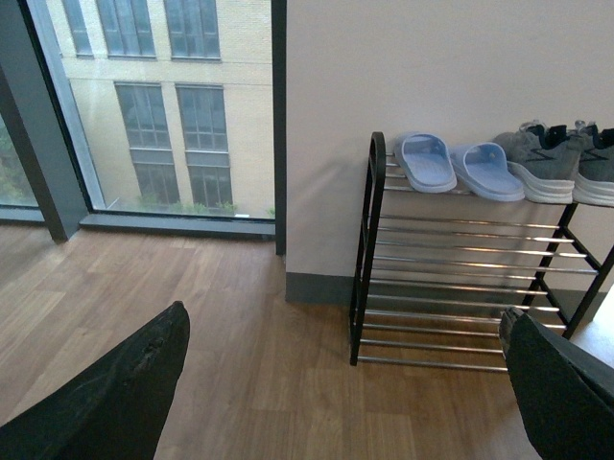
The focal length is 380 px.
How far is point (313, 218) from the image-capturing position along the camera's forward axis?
0.96 m

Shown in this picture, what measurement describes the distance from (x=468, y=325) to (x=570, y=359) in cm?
108.8

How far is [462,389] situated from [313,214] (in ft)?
1.81

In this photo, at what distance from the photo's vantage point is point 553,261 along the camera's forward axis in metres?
0.95

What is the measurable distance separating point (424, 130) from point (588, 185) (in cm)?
31.8

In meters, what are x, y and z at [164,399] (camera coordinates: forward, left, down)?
(0.086, 0.032, 0.037)

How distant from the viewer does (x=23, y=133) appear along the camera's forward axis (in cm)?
129.1

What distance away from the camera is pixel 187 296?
1210mm

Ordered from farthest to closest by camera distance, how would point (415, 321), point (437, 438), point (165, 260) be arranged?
point (165, 260) → point (415, 321) → point (437, 438)

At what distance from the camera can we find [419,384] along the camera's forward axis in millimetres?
925

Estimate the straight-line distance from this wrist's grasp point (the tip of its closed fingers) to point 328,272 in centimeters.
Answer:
94.6

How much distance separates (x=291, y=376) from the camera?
0.95 metres

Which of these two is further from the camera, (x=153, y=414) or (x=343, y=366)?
(x=343, y=366)

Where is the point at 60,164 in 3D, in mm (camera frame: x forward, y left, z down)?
(1429, 925, -268)

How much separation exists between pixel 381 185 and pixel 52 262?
123.0 centimetres

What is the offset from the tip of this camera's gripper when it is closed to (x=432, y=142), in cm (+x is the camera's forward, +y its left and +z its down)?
(64.0, -23.5, -20.2)

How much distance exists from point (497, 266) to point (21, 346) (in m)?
1.28

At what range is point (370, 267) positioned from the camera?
0.80m

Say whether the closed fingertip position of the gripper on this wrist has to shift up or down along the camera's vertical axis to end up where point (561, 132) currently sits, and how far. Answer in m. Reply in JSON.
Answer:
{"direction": "up", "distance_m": 0.202}

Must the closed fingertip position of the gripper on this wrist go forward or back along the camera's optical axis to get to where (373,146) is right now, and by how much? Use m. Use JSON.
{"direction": "forward", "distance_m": 0.666}

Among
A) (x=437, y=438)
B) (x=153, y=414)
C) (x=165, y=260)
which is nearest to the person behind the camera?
(x=153, y=414)

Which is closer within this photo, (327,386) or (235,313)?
(327,386)

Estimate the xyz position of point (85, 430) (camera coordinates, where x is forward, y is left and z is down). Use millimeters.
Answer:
(60, 35, 31)

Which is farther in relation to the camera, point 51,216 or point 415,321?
point 51,216

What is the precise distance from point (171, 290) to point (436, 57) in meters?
1.00

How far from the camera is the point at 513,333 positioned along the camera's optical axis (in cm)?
9.3

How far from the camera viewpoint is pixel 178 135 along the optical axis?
137.7 centimetres
